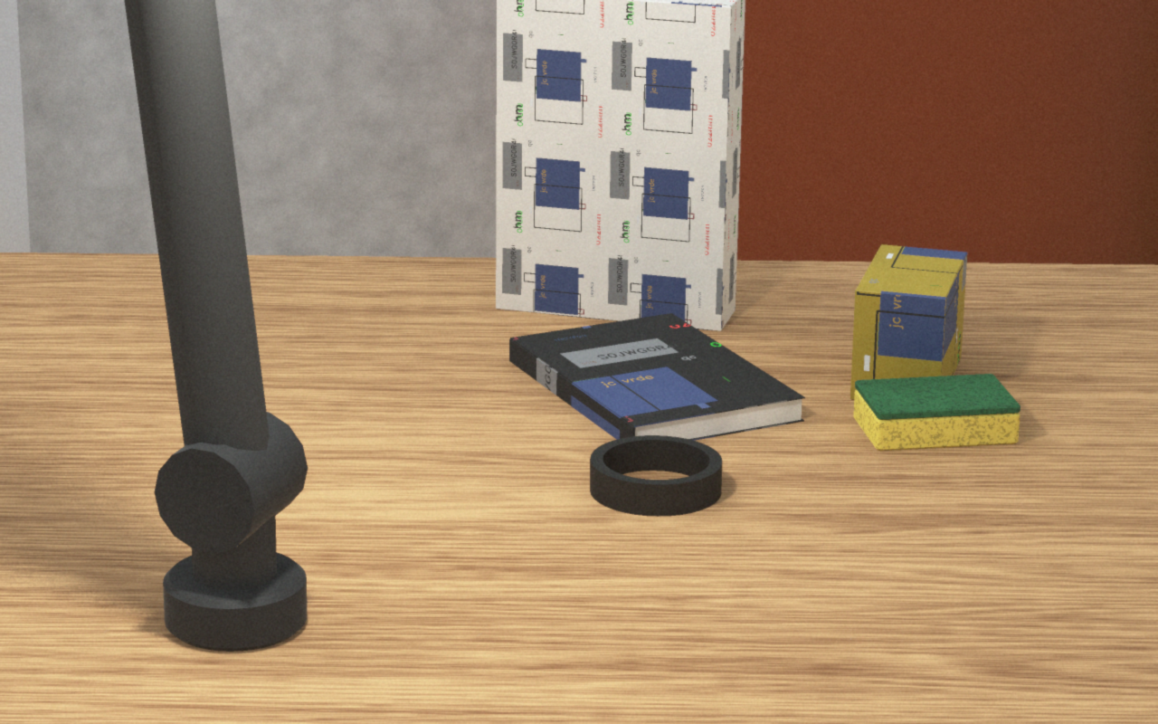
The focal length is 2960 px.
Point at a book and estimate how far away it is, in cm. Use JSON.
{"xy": [655, 379], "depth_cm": 226.9}
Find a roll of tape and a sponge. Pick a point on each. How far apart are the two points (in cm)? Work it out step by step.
Roll of tape: at (656, 491), depth: about 206.0 cm
Sponge: at (936, 412), depth: about 218.3 cm
Offset across the image: about 21.6 cm
Depth offset = 218.3 - 206.0 = 12.3 cm
Total distance = sqrt(offset across the image^2 + depth offset^2) = sqrt(21.6^2 + 12.3^2) = 24.9 cm
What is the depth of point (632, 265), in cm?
243.5
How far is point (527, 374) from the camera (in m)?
2.332
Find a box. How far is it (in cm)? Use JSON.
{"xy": [909, 314], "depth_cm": 225.3}
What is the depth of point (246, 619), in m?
1.845
